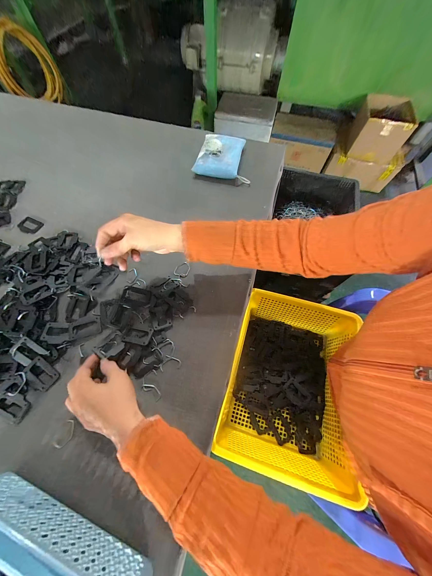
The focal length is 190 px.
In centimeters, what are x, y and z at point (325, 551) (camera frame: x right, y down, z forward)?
(9.4, 22.7, 16.3)

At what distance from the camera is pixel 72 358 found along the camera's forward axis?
33.3cm

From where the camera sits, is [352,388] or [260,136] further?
[260,136]

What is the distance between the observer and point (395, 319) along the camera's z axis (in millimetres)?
199

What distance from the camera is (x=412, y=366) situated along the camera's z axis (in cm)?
16.7

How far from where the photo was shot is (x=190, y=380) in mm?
319

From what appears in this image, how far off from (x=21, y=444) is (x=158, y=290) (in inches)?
11.80

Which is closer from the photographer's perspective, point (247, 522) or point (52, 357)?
point (247, 522)

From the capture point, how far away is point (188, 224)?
0.296 metres

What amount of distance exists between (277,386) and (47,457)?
39.9 centimetres

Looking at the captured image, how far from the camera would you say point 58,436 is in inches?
11.14

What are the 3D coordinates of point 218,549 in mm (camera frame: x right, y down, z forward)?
(2, 239, 172)

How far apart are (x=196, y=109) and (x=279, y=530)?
204.5cm

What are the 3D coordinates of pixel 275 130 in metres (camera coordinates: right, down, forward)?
(0.442, -1.185, 1.493)

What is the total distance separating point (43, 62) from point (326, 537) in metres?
2.344

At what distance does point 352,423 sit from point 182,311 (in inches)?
11.30

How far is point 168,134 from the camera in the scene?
0.646 metres

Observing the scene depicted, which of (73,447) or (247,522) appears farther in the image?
(73,447)

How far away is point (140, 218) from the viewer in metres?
0.295

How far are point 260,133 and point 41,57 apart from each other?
4.894 feet

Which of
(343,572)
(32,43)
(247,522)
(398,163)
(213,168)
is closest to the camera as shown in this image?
(343,572)

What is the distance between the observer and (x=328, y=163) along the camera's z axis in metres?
1.607

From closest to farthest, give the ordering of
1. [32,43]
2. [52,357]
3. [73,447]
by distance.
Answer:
[73,447]
[52,357]
[32,43]
